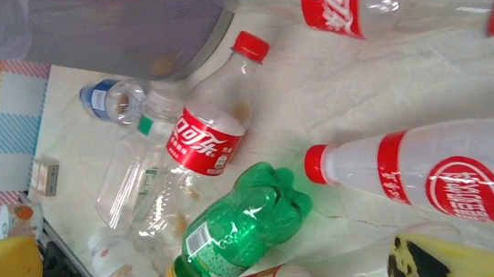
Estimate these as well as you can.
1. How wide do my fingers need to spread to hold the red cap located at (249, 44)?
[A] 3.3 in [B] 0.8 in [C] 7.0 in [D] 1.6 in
B
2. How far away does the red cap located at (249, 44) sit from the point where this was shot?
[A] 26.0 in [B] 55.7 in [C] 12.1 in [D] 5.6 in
C
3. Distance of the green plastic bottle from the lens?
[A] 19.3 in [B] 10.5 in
B
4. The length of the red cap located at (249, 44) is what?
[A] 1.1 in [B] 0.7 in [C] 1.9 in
A
